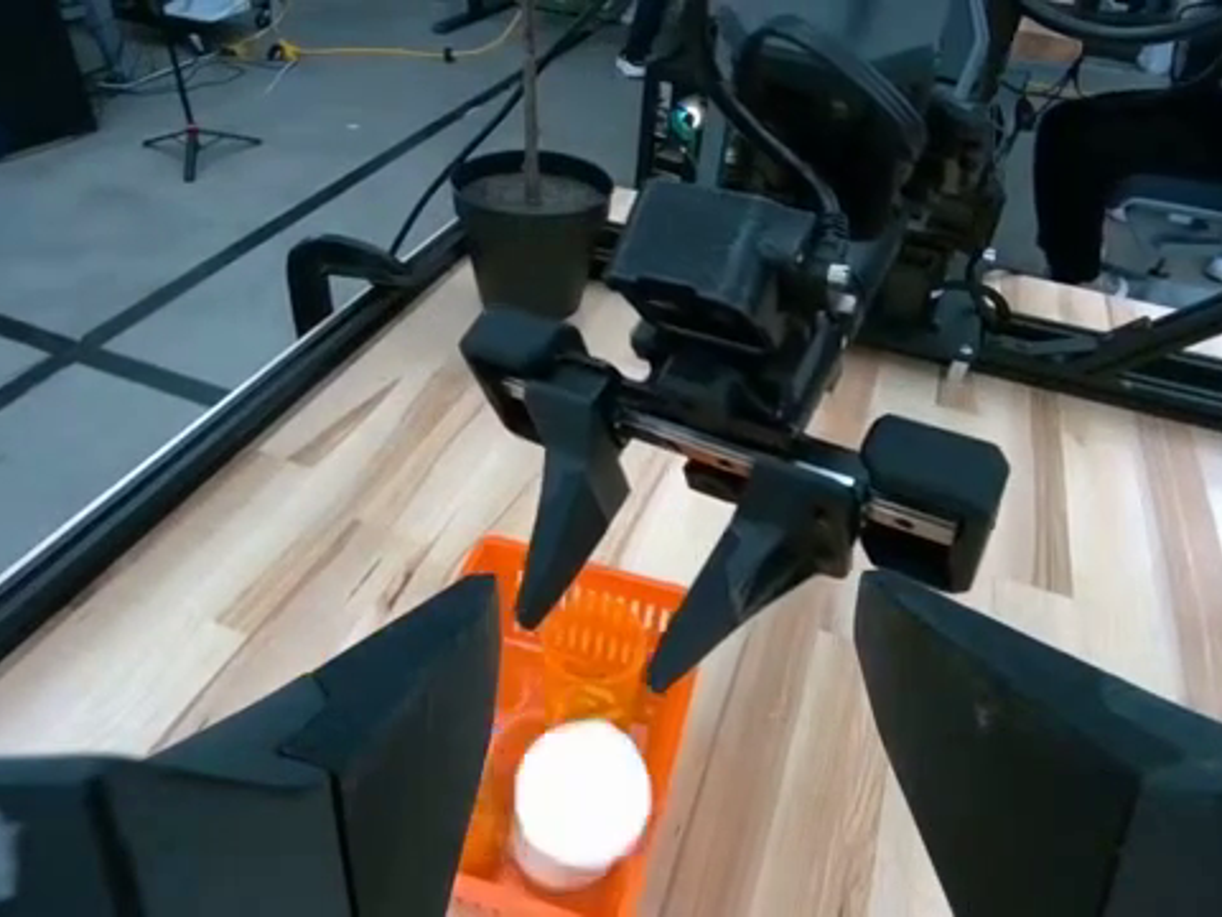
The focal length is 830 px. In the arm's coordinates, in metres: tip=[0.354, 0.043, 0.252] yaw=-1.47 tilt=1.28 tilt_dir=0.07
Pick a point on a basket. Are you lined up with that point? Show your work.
Basket: pixel (609, 594)
Where the gripper would land if lowered straight down: below the picture
Error right in the picture ≈ 0.004 m
Error up in the picture ≈ 0.190 m
Picture right, in the arm's axes = (cos(yaw), sin(yaw)) = (cos(-1.47), sin(-1.47)) = (0.101, -0.995)
Picture up, in the arm's axes = (-sin(yaw), cos(yaw)) = (0.995, 0.101)
Move = error right × picture right + error up × picture up = 0.004 × (0.101, -0.995) + 0.190 × (0.995, 0.101) = (0.189, 0.015) m
New position = tip + move = (0.354, 0.043) + (0.189, 0.015) = (0.543, 0.058) m
Distance to move = √(0.189² + 0.015²) = 0.190 m
Lined up (within 0.02 m)? 0.190 ≥ 0.02, so no
